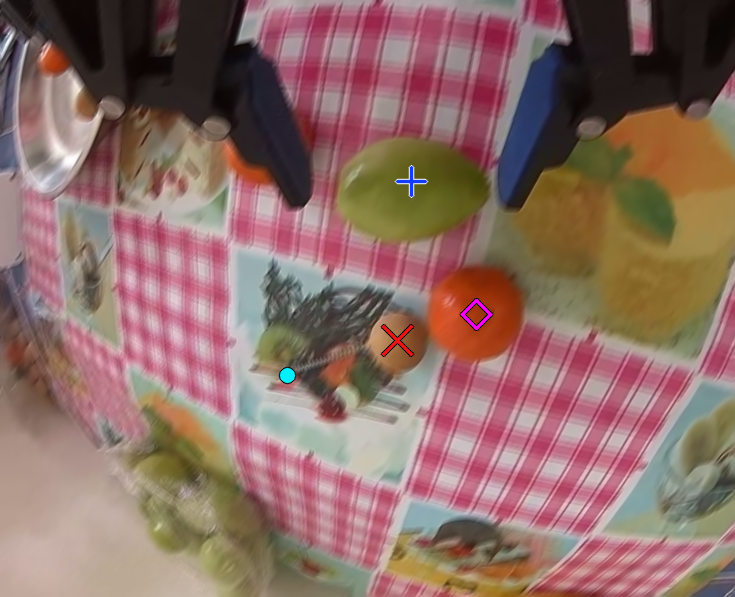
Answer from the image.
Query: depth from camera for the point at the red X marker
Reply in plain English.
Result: That's 15.8 cm.
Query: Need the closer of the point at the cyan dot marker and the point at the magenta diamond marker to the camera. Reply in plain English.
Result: the point at the magenta diamond marker
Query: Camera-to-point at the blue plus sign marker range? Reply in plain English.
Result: Close to 12.1 cm.
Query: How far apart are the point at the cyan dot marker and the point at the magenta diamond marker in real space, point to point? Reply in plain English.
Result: 12.2 cm or so.
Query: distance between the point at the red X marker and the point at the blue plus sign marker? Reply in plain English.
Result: About 6.7 cm apart.
